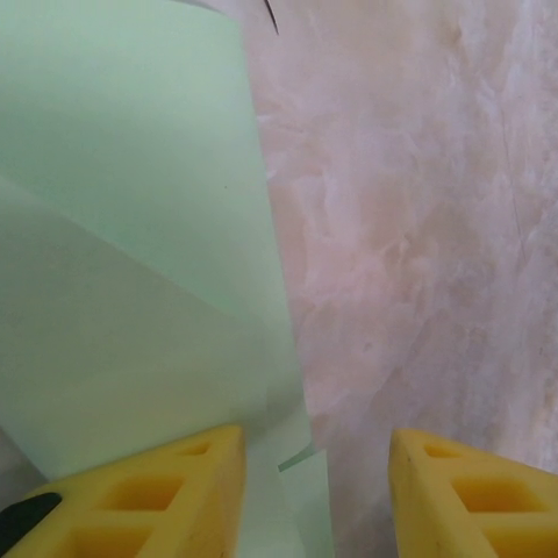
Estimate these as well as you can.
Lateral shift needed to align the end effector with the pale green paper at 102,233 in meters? left by 0.037
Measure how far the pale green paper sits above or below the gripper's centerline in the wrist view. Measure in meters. up by 0.046
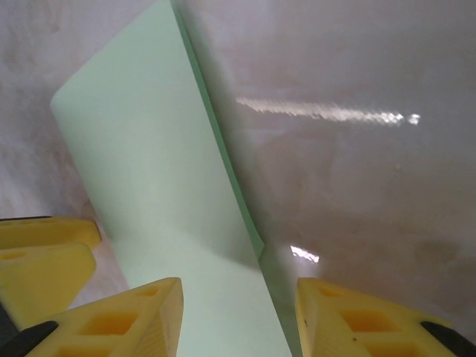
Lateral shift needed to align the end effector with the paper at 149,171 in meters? left by 0.041
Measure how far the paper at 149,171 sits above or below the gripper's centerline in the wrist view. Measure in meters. up by 0.019
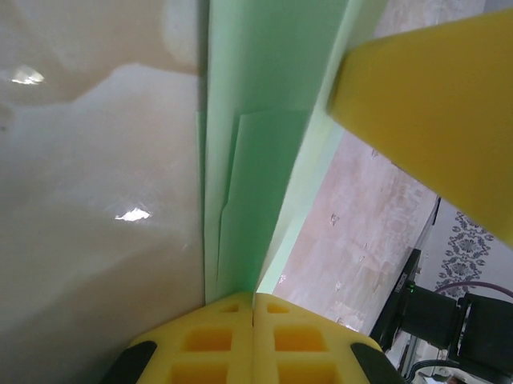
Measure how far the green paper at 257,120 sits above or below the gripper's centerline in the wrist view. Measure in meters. up by 0.056
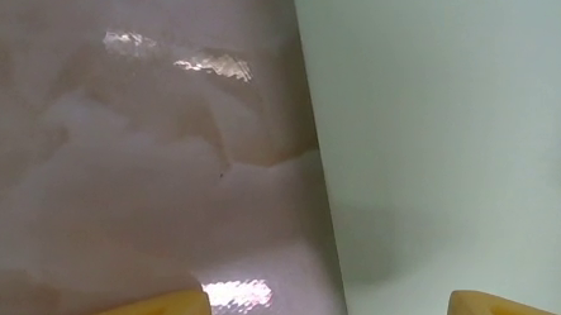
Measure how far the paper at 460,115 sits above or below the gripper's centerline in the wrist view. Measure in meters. up by 0.027
